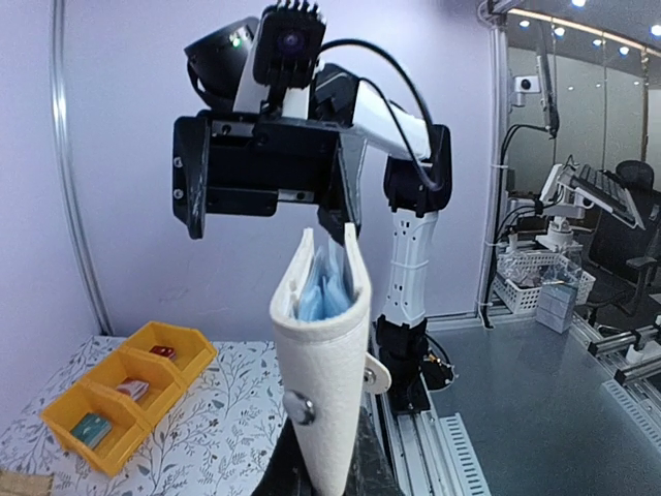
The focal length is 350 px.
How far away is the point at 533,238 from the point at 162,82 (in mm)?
1371

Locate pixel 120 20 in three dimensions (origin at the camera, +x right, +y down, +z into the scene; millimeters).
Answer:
(-479, -515, 604)

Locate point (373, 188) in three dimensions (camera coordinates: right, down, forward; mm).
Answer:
(98, -116, 740)

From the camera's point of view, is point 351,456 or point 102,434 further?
point 102,434

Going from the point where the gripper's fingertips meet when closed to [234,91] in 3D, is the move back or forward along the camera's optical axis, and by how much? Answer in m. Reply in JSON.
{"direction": "forward", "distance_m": 0.161}

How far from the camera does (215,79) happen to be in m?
0.249

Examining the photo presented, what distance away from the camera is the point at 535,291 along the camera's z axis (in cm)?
79.3

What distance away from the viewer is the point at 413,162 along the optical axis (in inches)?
18.96

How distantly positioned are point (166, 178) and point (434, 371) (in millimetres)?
710

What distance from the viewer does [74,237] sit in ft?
2.471

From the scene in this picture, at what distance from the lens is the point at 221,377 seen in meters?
0.667

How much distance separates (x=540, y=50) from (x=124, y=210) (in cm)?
99.8

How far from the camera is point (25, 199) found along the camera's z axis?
1.897ft

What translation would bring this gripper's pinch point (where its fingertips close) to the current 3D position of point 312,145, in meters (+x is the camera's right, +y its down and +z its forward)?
(-0.010, -0.115, 0.127)

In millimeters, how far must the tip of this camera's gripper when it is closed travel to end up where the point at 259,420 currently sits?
545

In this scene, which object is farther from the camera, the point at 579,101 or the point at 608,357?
the point at 579,101

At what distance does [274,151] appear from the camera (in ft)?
0.717

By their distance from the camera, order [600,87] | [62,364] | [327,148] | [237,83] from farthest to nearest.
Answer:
[600,87], [62,364], [237,83], [327,148]

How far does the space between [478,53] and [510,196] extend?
33.0 centimetres

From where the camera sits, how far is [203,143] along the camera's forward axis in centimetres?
17.7

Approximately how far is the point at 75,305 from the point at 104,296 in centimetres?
9.7

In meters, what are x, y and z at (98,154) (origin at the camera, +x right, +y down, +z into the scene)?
(-0.552, -0.214, 0.710)

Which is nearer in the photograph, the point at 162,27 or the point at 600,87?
the point at 162,27

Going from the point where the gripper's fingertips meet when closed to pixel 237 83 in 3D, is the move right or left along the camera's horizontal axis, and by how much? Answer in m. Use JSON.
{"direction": "left", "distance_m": 0.071}

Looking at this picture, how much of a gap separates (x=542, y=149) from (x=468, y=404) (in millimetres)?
3072

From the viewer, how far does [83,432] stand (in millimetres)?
460

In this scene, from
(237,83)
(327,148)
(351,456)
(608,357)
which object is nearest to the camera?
(351,456)
